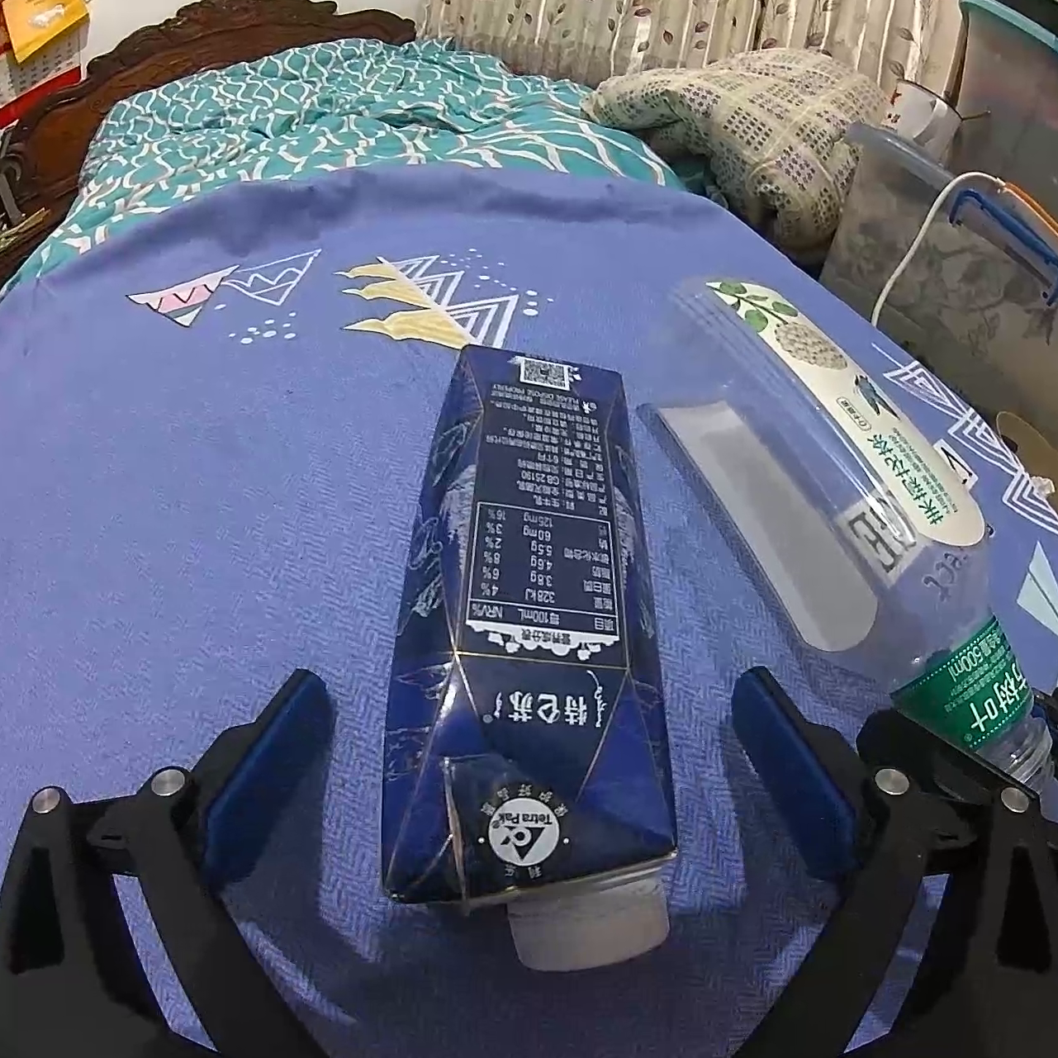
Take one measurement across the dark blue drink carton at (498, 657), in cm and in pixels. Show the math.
True size ~ 4.4 cm
Edges: (394, 657), (657, 657)
Size in pixels = 657 - 394 = 263 px
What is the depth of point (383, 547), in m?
0.144
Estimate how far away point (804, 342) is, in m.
0.134
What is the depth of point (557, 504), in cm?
9.3
